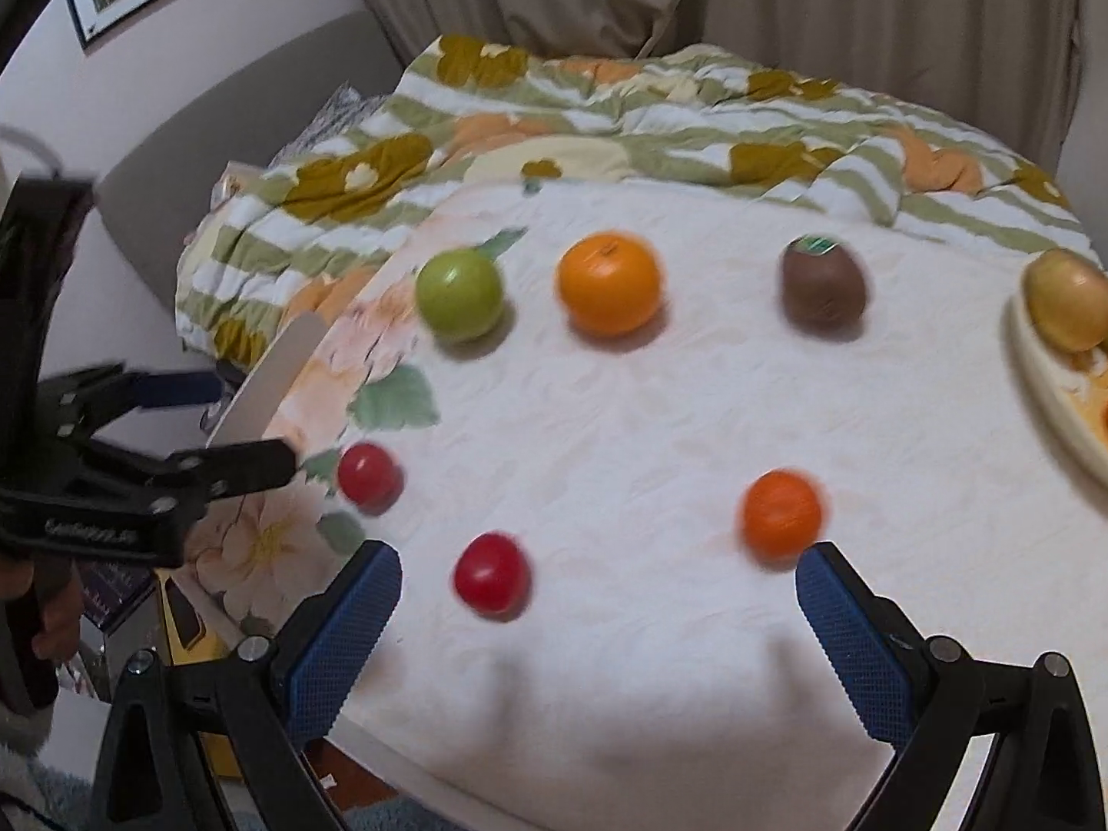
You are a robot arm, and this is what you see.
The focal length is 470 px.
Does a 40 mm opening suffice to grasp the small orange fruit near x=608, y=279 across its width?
No.
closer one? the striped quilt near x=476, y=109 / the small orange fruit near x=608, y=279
small orange fruit
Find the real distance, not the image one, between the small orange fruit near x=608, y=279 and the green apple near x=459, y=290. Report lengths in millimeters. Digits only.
82
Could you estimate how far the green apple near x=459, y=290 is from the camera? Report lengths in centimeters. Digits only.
24.3
